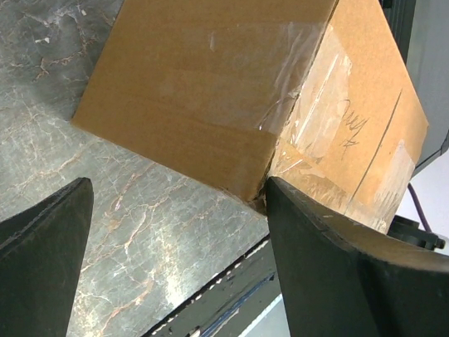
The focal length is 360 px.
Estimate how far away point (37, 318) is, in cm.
9.2
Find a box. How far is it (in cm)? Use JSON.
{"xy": [250, 87], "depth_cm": 15.7}
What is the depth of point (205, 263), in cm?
39.3
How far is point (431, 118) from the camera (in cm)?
49.7
